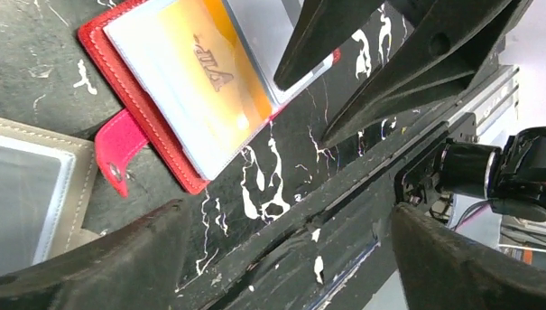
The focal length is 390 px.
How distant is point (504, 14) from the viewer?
0.142 metres

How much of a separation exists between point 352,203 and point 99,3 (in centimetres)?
26.0

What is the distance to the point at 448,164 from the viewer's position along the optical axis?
43.8 centimetres

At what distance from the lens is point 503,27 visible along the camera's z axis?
0.149 meters

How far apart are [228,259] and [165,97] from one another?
121 millimetres

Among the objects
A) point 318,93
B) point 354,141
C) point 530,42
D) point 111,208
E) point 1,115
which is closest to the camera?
point 1,115

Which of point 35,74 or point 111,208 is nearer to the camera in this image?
point 35,74

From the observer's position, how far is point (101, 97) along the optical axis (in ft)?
0.632

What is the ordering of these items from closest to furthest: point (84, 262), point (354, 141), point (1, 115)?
point (84, 262) < point (1, 115) < point (354, 141)

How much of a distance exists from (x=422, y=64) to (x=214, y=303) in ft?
0.656

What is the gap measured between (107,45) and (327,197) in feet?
0.684

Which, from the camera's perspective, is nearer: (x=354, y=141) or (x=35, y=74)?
(x=35, y=74)

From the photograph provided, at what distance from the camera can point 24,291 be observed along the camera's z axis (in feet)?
0.214

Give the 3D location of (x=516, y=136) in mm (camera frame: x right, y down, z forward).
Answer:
(260, -19, 399)

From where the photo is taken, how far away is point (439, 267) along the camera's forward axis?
0.098m

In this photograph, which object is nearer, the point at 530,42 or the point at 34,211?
the point at 34,211

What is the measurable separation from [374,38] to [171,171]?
22.0 cm

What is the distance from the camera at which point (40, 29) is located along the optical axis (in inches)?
6.76

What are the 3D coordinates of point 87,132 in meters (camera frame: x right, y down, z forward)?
(-0.088, -0.011, 0.191)

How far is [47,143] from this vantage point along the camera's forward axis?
6.86 inches

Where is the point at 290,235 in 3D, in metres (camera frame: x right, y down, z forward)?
(0.014, 0.063, 0.307)

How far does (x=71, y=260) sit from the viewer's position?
90 mm

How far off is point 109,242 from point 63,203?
0.095 meters
